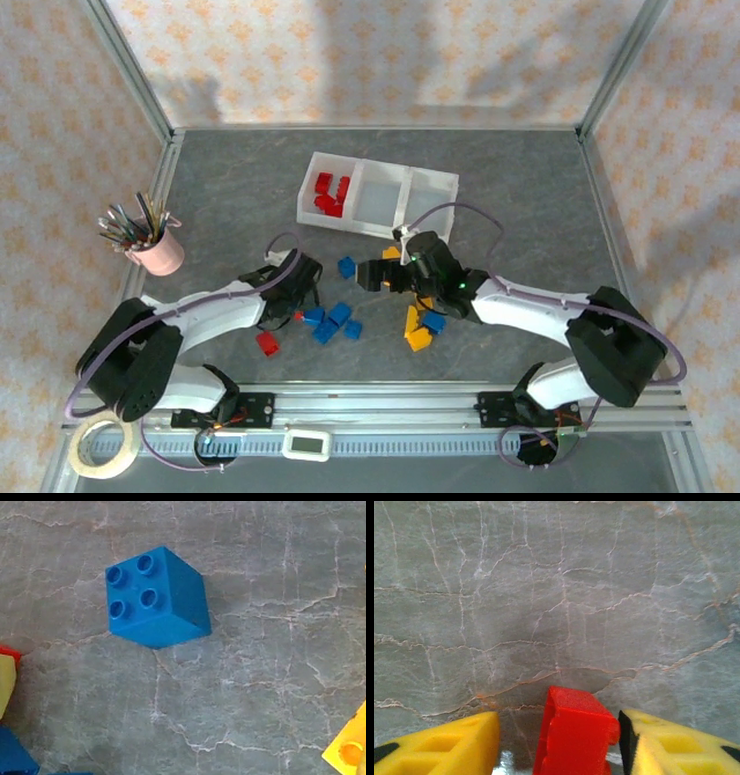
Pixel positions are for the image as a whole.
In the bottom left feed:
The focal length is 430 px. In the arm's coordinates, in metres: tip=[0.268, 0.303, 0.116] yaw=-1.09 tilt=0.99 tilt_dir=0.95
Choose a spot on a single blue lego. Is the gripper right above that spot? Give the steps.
Single blue lego: pixel (156, 598)
Where the gripper would land: (281, 765)
Gap right in the picture ≈ -0.029 m
Gap up in the picture ≈ 0.063 m
Picture right, in the arm's axes = (cos(yaw), sin(yaw)) = (cos(-1.09), sin(-1.09)) = (0.462, -0.887)
Picture up, in the arm's axes = (-sin(yaw), cos(yaw)) = (0.887, 0.462)
Move = gap right · picture right + gap up · picture up = -0.029 · (0.462, -0.887) + 0.063 · (0.887, 0.462) = (0.042, 0.055) m
Goal = tip + move = (0.268, 0.303) + (0.042, 0.055) = (0.310, 0.358) m
Distance to move = √(0.042² + 0.055²) = 0.069 m
Lined up (within 0.02 m)? 0.069 ≥ 0.02, so no
